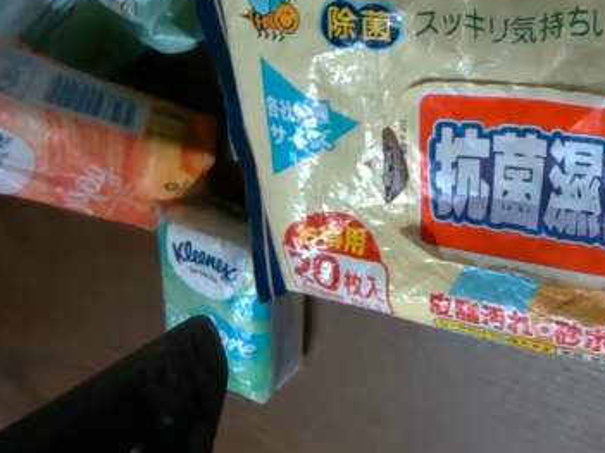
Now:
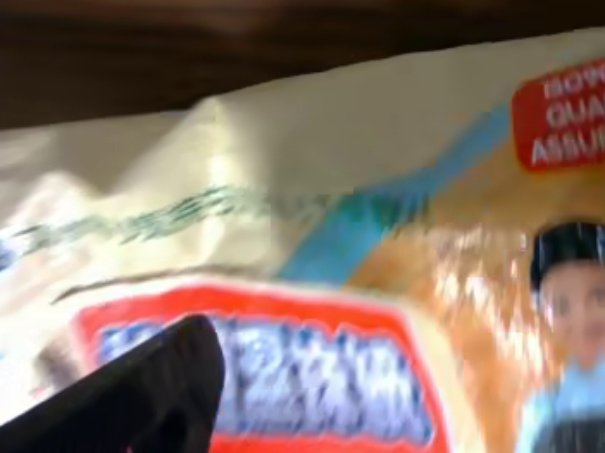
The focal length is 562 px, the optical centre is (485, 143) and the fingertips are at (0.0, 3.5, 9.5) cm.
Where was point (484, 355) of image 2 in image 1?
out of view
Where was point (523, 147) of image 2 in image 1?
out of view
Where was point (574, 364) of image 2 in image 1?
out of view
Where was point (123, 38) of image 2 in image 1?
out of view
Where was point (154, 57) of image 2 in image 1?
out of view
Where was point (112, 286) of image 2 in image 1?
[464, 81]
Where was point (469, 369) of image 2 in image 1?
out of view
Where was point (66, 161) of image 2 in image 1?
out of view
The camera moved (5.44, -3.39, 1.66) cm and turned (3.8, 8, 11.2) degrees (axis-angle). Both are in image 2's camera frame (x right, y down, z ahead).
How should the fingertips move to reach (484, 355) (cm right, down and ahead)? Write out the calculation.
In image 1: out of view, so can't triangulate
Depth by eye ≈ 10.1 cm
Right of the camera = (x − centre x) × depth ÷ focal length = (484 − 485) × 10.1 ÷ 562 = 0.0 cm
Down from the camera = (y − centre y) × depth ÷ focal length = (355 − 143) × 10.1 ÷ 562 = 3.8 cm
From the fingertips = (right, down, depth) − fingertips = (0.0, 3.8, 10.1) − (0.0, 3.5, 9.5) = (0.0, 0.3, 0.6) cm
Between the fingers? yes
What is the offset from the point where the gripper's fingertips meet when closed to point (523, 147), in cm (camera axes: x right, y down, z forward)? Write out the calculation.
In image 1: out of view, so can't triangulate
Depth by eye ≈ 9.1 cm
Right of the camera = (x − centre x) × depth ÷ focal length = (523 − 485) × 9.1 ÷ 562 = 0.6 cm
Down from the camera = (y − centre y) × depth ÷ focal length = (147 − 143) × 9.1 ÷ 562 = 0.1 cm
From the fingertips = (right, down, depth) − fingertips = (0.6, 0.1, 9.1) − (0.0, 3.5, 9.5) = (0.6, -3.4, -0.4) cm
Between the fingers? no
